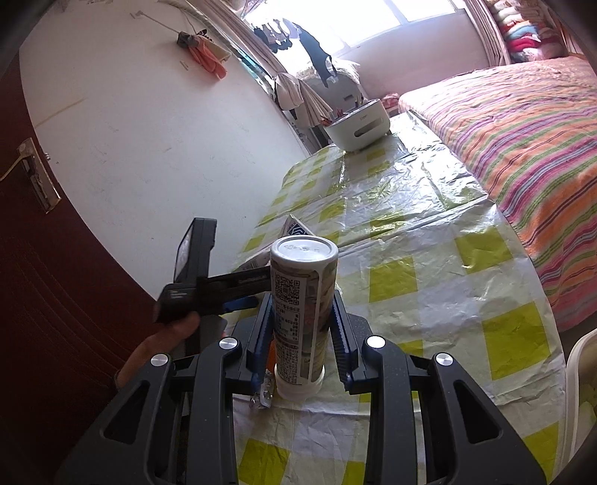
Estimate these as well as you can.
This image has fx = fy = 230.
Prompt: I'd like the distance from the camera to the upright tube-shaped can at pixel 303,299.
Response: 91 mm

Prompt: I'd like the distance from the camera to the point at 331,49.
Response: 1804 mm

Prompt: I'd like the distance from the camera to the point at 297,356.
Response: 101 mm

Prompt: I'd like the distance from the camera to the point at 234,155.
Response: 976 mm

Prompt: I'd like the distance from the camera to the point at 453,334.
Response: 151 mm

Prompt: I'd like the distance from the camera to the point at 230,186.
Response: 904 mm

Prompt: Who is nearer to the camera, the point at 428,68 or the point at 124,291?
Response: The point at 124,291

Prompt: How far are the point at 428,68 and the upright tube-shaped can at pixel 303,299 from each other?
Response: 2827 mm

